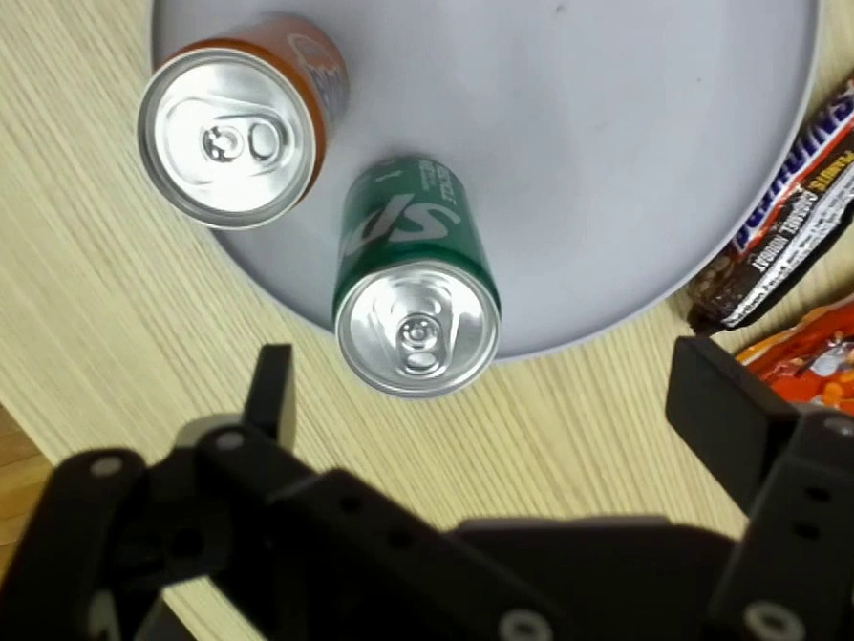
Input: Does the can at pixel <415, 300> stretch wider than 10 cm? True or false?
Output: False
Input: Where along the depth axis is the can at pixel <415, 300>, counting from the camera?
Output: 22.0 cm
